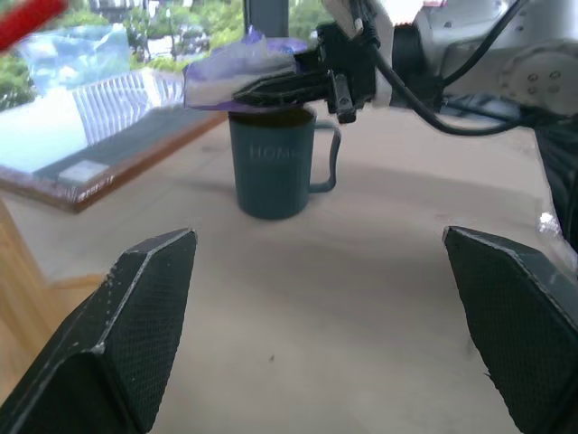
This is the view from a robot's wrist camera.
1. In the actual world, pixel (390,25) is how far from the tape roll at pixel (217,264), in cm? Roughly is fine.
Not in frame.
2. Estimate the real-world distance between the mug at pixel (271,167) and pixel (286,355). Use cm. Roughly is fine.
15 cm.
